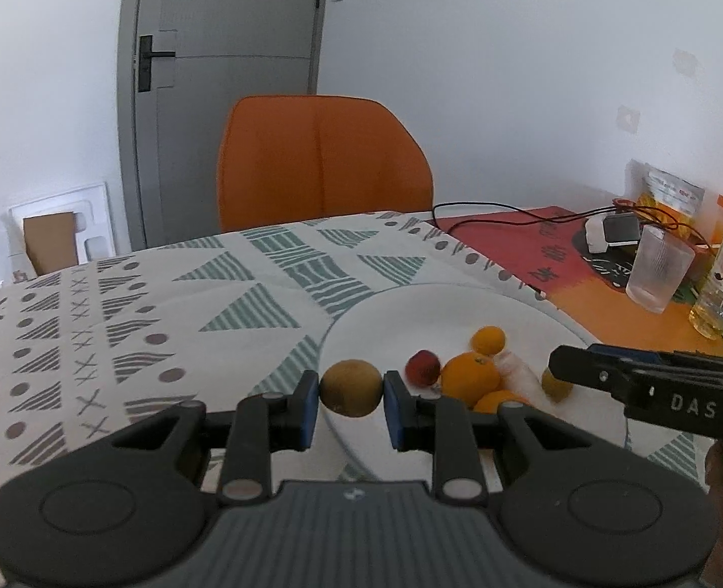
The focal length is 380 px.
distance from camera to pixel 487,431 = 94 millimetres
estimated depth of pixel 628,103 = 568 millimetres
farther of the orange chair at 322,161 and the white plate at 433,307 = the orange chair
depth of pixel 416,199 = 784 millimetres
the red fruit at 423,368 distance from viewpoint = 239 millimetres
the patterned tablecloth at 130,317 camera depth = 272 millimetres
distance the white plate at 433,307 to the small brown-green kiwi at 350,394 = 168 millimetres
